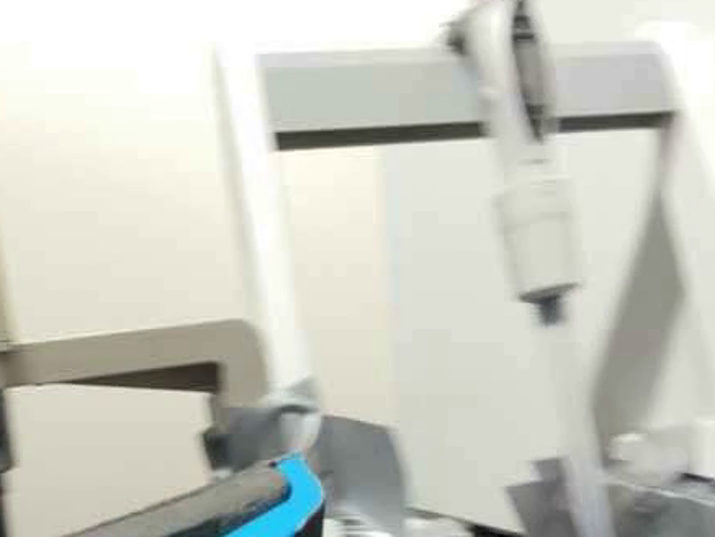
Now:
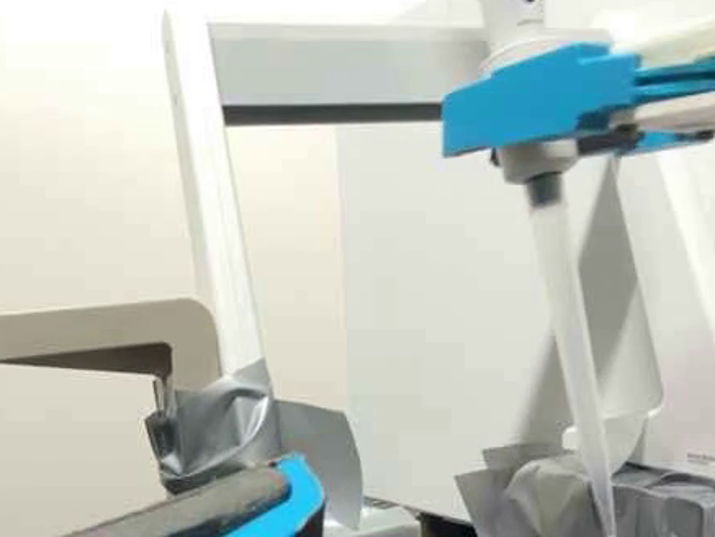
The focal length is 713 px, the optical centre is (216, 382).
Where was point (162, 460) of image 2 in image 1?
[216, 473]
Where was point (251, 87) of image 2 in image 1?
[303, 113]
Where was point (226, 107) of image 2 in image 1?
[279, 133]
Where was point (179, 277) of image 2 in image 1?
[225, 290]
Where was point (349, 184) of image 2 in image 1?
[393, 197]
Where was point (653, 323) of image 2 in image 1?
[704, 333]
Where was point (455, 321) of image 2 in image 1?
[503, 332]
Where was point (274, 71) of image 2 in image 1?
[317, 97]
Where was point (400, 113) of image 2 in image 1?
[442, 133]
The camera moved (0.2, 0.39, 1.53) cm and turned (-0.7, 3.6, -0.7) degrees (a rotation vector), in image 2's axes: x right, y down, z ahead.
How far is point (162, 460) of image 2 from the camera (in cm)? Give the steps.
In image 1: (216, 473)
Lens distortion: small
Corrected for the turn = (216, 473) rotated by (0.7, -3.6, 0.7) degrees = (170, 464)
Disparity in x = 170 - 162 = 8 px, too small to triangulate
Estimated depth: about 34.0 cm
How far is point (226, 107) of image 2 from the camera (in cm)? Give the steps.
In image 1: (279, 133)
Lens distortion: small
Corrected for the turn = (279, 133) rotated by (0.7, -3.6, 0.7) degrees = (237, 125)
Disparity in y = 125 - 107 = 18 px
Pixels from centre = 125 - 382 = -257 px
Depth = (focal length * move down - pixels from centre * move ahead) / disparity = (713 * 0.39 - (-257) * 1.53) / 18 = (278.07 - (-393.21)) / 18 = 671.28 / 18 = 37.3 cm
